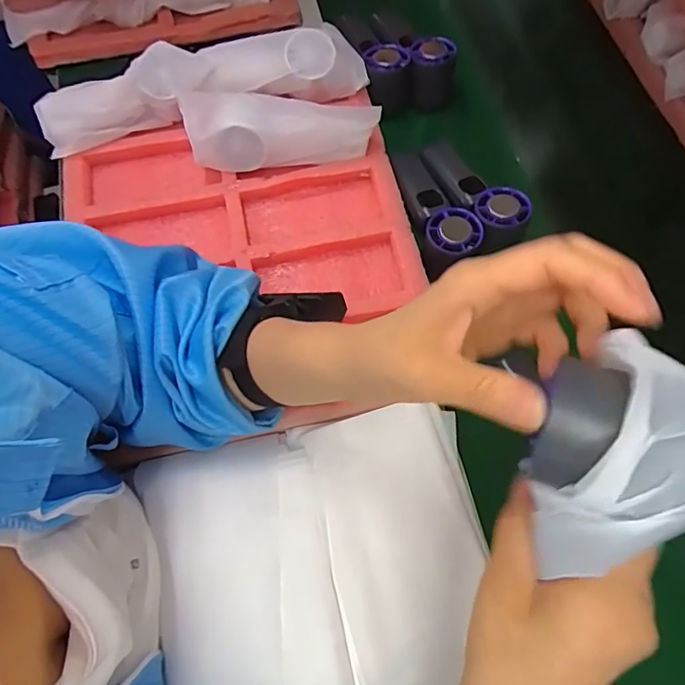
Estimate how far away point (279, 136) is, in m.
0.487
